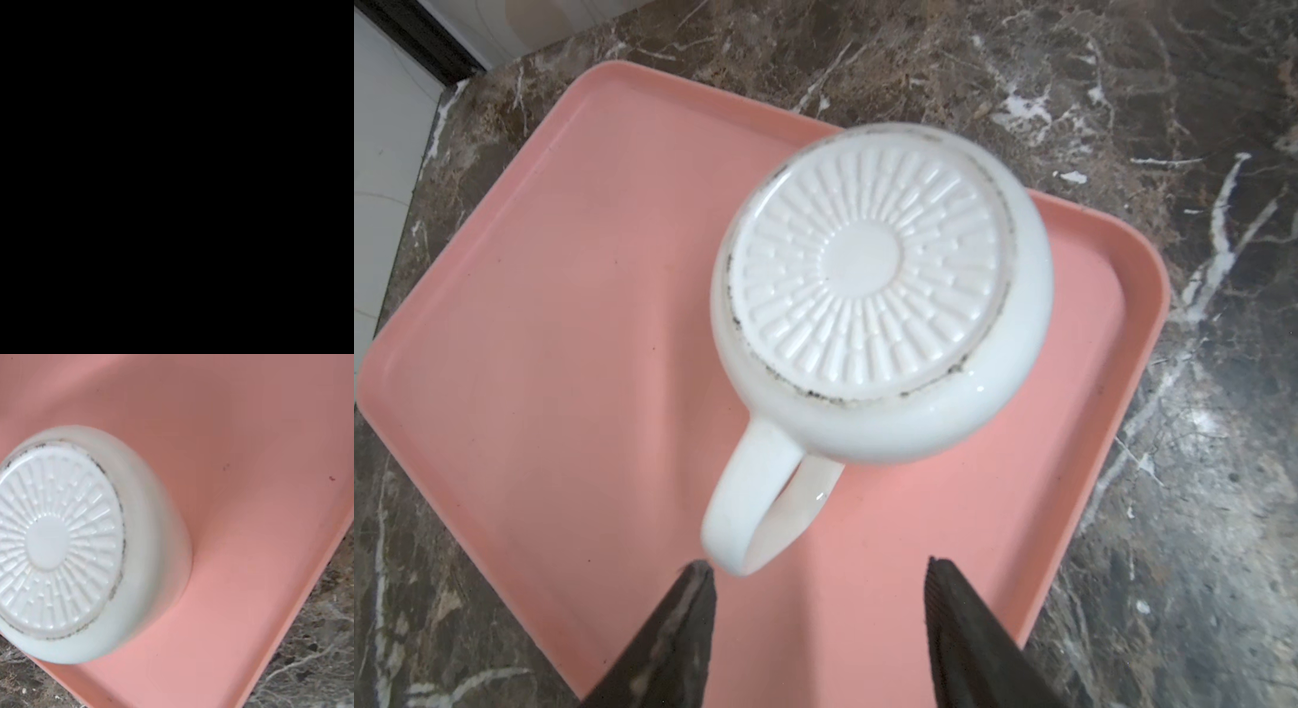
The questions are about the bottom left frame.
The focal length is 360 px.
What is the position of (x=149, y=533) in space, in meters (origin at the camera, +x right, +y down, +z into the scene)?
(-0.011, 0.001, 0.130)

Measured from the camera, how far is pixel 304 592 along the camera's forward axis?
183 millimetres

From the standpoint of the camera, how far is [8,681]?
0.23 meters

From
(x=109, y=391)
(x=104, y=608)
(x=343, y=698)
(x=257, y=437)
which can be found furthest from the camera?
(x=109, y=391)

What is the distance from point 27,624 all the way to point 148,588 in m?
0.05

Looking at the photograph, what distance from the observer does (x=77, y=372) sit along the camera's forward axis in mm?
243

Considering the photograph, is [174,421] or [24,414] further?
[24,414]

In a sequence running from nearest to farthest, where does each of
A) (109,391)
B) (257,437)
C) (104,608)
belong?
(104,608) < (257,437) < (109,391)

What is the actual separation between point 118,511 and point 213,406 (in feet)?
0.37

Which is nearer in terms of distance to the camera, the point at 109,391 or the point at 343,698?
the point at 343,698

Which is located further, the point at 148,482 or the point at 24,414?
the point at 24,414

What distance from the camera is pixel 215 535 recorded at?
20.8 cm

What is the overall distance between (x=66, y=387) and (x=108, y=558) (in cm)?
16.1

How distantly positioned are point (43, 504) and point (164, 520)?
0.05 m

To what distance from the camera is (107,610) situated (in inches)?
4.93

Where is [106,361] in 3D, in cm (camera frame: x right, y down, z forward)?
(-4.7, -9.9, 23.8)

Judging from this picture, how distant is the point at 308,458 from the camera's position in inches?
7.94

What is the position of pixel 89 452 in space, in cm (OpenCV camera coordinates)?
(-3.3, -2.7, 13.4)

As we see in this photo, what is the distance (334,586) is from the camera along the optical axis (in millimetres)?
194

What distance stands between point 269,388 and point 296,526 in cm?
6.8

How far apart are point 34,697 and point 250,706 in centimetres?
14.3

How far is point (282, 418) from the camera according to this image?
0.680ft

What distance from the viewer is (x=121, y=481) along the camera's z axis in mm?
131
